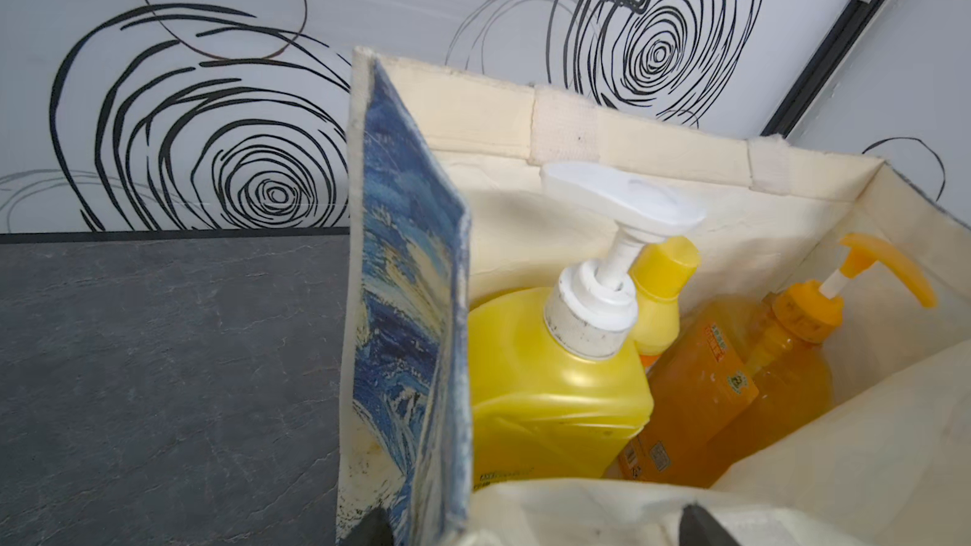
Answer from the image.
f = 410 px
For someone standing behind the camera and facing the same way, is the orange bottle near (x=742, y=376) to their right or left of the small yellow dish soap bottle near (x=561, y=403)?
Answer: right
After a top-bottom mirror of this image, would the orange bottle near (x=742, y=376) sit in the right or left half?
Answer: right
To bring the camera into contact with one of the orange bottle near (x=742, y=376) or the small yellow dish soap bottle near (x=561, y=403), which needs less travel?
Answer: the small yellow dish soap bottle
